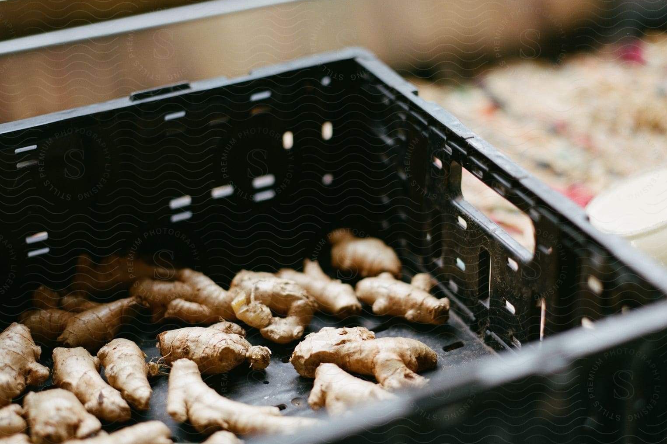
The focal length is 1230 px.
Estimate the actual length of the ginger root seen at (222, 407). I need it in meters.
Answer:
0.105 meters.
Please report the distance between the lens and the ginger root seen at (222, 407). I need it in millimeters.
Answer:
879 millimeters.
